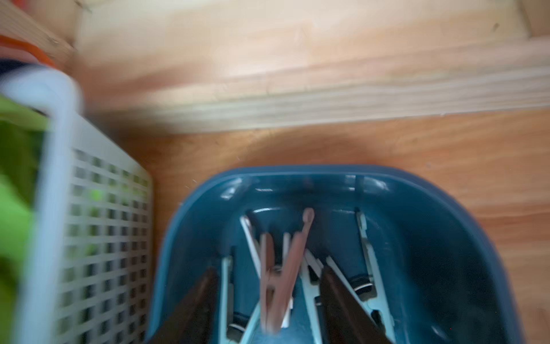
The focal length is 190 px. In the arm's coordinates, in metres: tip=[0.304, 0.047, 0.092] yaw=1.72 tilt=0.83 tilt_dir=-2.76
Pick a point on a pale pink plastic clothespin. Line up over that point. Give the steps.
Pale pink plastic clothespin: pixel (276, 283)
Spot straight below the gripper: (285, 266)
Offset right in the image ≈ -0.007 m
Offset up in the image ≈ -0.010 m
Image right, in the arm's axes = (cos(yaw), sin(yaw)) = (cos(1.72), sin(1.72)) = (-0.149, 0.989)
Image up, in the arm's axes = (-sin(yaw), cos(yaw)) = (-0.989, -0.149)
Move = offset right × image right + offset up × image up = -0.007 × (-0.149, 0.989) + (-0.010) × (-0.989, -0.149) = (0.011, -0.005) m
New position = tip + move = (0.304, 0.047) + (0.011, -0.005) = (0.315, 0.042) m
Distance to move = √(0.011² + (-0.005)²) = 0.012 m
Lined up before moving (within 0.02 m)? 0.012 < 0.02, so yes
